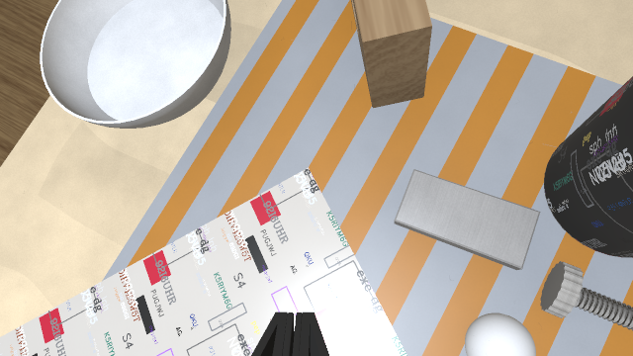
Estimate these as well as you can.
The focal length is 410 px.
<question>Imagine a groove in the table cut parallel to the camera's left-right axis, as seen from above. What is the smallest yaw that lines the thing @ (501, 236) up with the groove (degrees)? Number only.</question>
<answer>23</answer>
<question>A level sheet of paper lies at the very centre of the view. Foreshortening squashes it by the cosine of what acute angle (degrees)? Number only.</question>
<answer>19</answer>
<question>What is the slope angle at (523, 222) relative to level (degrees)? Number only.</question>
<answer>0</answer>
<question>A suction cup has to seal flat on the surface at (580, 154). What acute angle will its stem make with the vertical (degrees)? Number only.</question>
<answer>90</answer>
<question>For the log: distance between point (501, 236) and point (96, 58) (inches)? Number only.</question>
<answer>10.8</answer>
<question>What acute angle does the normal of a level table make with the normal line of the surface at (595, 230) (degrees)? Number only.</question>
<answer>90</answer>
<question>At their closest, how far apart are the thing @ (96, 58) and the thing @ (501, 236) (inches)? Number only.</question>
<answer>4.9</answer>
